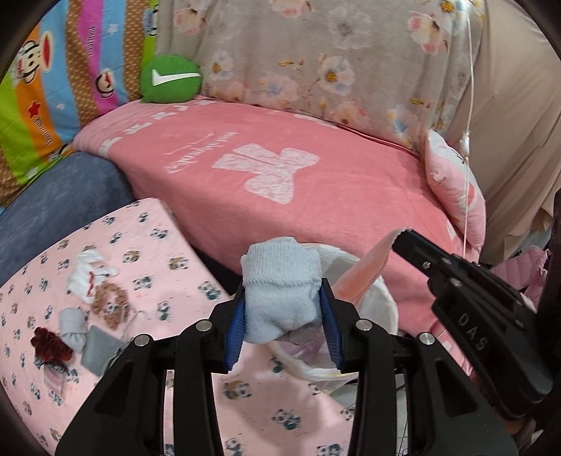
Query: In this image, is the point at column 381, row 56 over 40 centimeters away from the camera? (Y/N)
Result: Y
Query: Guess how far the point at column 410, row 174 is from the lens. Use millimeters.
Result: I'd say 662 millimeters.
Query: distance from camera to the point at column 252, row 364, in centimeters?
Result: Somewhere near 25.0 centimeters.
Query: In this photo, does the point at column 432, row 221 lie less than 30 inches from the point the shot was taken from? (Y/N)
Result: Y
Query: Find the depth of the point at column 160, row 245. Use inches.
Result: 14.0 inches.
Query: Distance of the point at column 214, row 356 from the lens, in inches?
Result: Around 2.5 inches.
